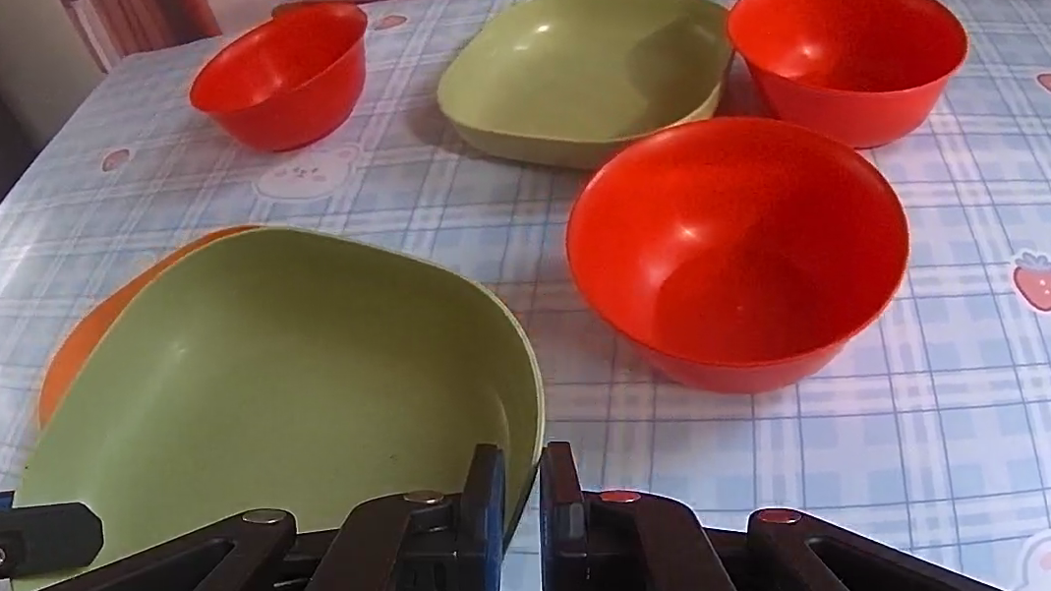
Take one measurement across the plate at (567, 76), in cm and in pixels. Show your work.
Real size ≈ 14.7 cm
Edges: (441, 78), (723, 78)
Apparent size = 723 - 441 = 282 px
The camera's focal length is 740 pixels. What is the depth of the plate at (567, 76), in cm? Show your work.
Depth = focal length · real size / apparent size = 740 · 14.7 / 282 = 38.6 cm
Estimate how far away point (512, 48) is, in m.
0.411
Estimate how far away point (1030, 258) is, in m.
0.257
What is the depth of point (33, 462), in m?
0.165
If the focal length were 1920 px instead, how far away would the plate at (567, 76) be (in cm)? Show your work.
Depth = focal length · real size / apparent size = 1920 · 14.7 / 282 = 100.1 cm
